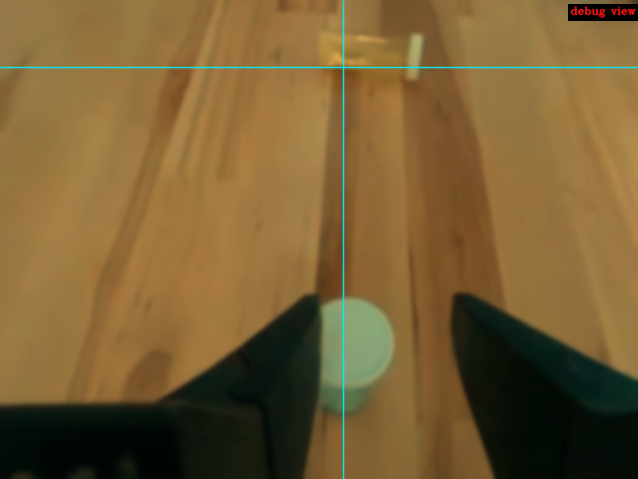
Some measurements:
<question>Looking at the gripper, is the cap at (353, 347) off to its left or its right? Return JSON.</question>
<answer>{"answer": "left"}</answer>
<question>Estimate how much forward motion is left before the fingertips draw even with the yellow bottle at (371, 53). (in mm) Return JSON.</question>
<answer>{"answer_mm": 210}</answer>
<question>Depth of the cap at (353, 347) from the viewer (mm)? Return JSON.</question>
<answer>{"answer_mm": 128}</answer>
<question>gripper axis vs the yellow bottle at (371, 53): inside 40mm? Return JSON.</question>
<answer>{"answer": false}</answer>
